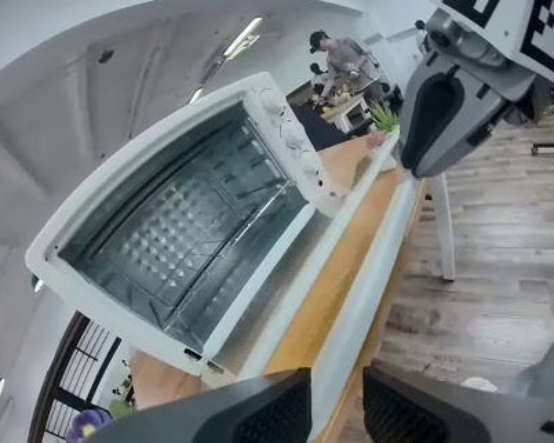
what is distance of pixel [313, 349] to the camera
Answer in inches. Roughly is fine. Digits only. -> 7
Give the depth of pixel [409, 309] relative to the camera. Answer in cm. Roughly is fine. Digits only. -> 77
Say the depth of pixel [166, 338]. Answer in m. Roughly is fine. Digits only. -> 0.23
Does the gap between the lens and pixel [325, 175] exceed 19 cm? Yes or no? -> yes
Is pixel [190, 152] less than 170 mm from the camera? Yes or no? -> no
